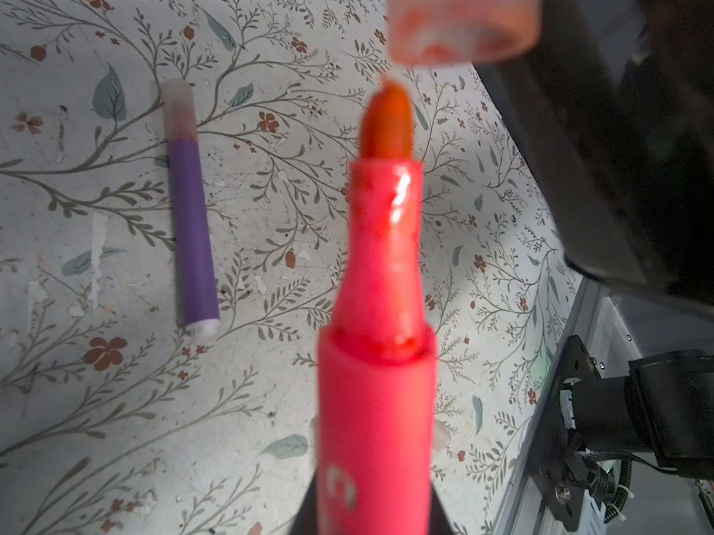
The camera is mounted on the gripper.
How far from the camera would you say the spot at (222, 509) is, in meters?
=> Approx. 0.164m
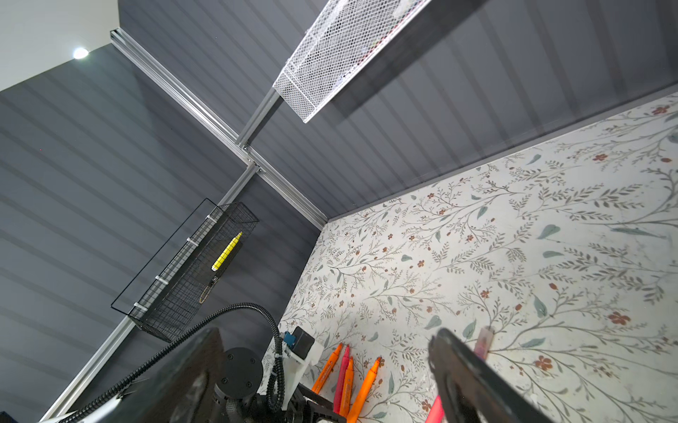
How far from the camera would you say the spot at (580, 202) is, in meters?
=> Approx. 0.358m
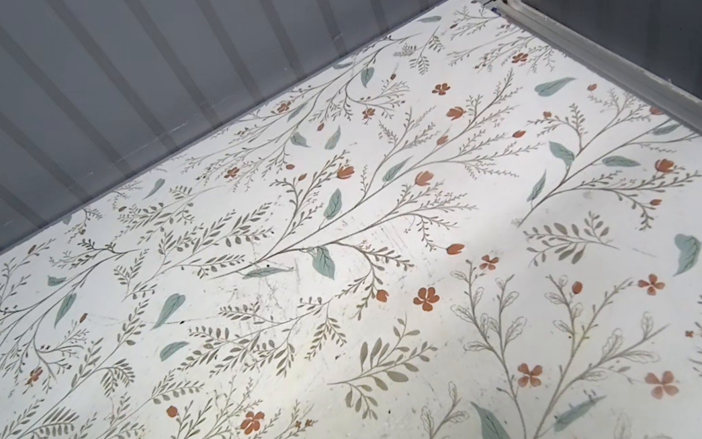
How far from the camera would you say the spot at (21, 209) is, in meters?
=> Approx. 0.557m
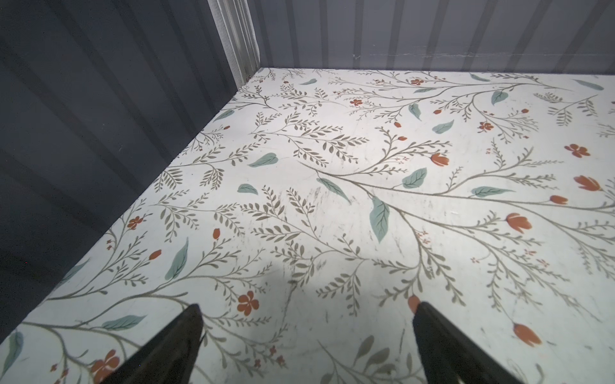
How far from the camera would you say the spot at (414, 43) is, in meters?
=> Approx. 0.335m
